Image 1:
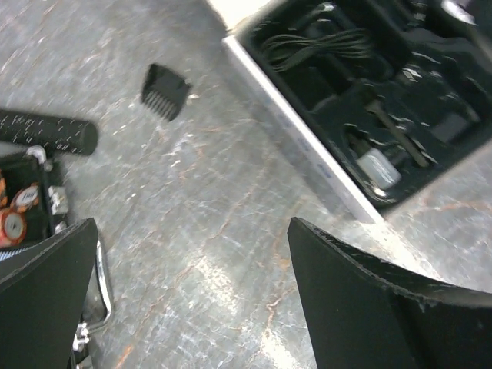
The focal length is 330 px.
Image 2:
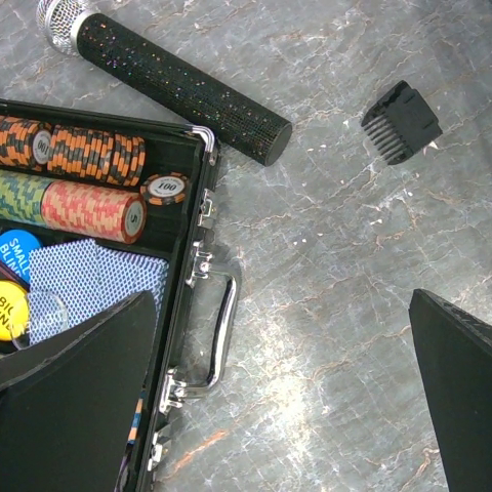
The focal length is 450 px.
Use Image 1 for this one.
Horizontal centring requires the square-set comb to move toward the right.
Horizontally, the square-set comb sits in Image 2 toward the right.
